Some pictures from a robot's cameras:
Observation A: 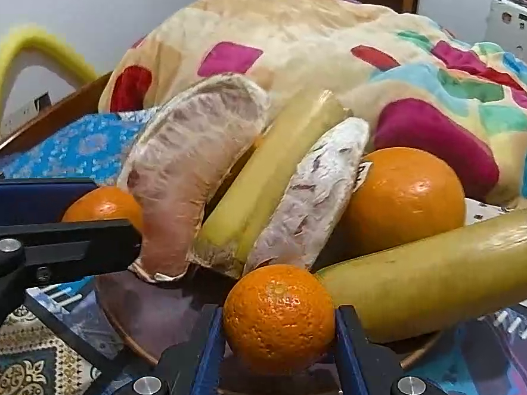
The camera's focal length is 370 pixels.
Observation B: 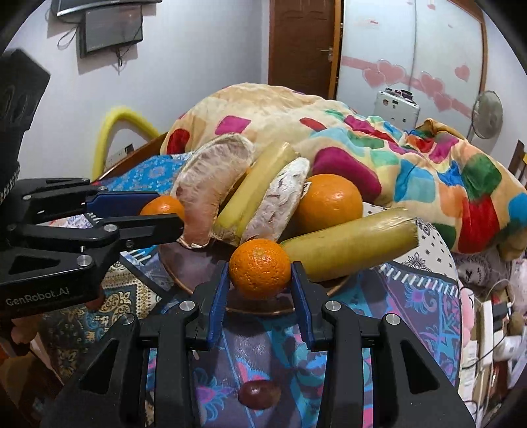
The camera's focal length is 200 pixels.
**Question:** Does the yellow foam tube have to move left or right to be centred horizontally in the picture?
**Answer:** right

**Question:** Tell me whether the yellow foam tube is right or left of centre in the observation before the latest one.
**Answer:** left

